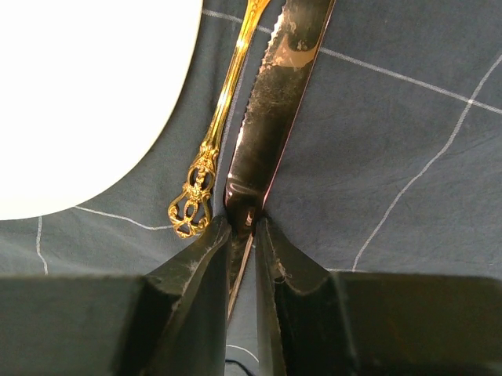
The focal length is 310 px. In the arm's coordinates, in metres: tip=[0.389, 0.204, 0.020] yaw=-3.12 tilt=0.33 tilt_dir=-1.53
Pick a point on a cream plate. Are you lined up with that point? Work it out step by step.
Cream plate: pixel (92, 70)
Spot straight below the gripper: (243, 224)
Error right in the image ≈ -0.054 m
Error up in the image ≈ 0.071 m
Image right, in the arm's axes = (cos(yaw), sin(yaw)) = (cos(-3.12), sin(-3.12)) = (-1.000, -0.022)
Image up, in the arm's axes = (-sin(yaw), cos(yaw)) = (0.022, -1.000)
Move = error right · image right + error up · image up = -0.054 · (-1.000, -0.022) + 0.071 · (0.022, -1.000) = (0.056, -0.070) m
Goal = tip + move = (0.389, 0.204) + (0.056, -0.070) = (0.445, 0.134) m
Length of the move = √(0.056² + (-0.070)²) = 0.090 m
Lined up (within 0.02 m)? 0.090 ≥ 0.02, so no
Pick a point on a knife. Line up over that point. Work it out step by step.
Knife: pixel (288, 62)
Spot straight below the gripper: (243, 224)
Error right in the image ≈ 0.017 m
Error up in the image ≈ 0.074 m
Image right, in the arm's axes = (cos(yaw), sin(yaw)) = (cos(-3.12), sin(-3.12)) = (-1.000, -0.022)
Image up, in the arm's axes = (-sin(yaw), cos(yaw)) = (0.022, -1.000)
Move = error right · image right + error up · image up = 0.017 · (-1.000, -0.022) + 0.074 · (0.022, -1.000) = (-0.015, -0.074) m
Goal = tip + move = (0.389, 0.204) + (-0.015, -0.074) = (0.374, 0.130) m
Length of the move = √((-0.015)² + (-0.074)²) = 0.076 m
Lined up already (within 0.02 m)? 0.076 ≥ 0.02, so no
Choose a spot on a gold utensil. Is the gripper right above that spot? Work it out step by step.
Gold utensil: pixel (201, 175)
Spot straight below the gripper: (243, 224)
Error right in the image ≈ -0.019 m
Error up in the image ≈ 0.024 m
Image right, in the arm's axes = (cos(yaw), sin(yaw)) = (cos(-3.12), sin(-3.12)) = (-1.000, -0.022)
Image up, in the arm's axes = (-sin(yaw), cos(yaw)) = (0.022, -1.000)
Move = error right · image right + error up · image up = -0.019 · (-1.000, -0.022) + 0.024 · (0.022, -1.000) = (0.020, -0.024) m
Goal = tip + move = (0.389, 0.204) + (0.020, -0.024) = (0.409, 0.180) m
Length of the move = √(0.020² + (-0.024)²) = 0.031 m
Lined up (within 0.02 m)? 0.031 ≥ 0.02, so no
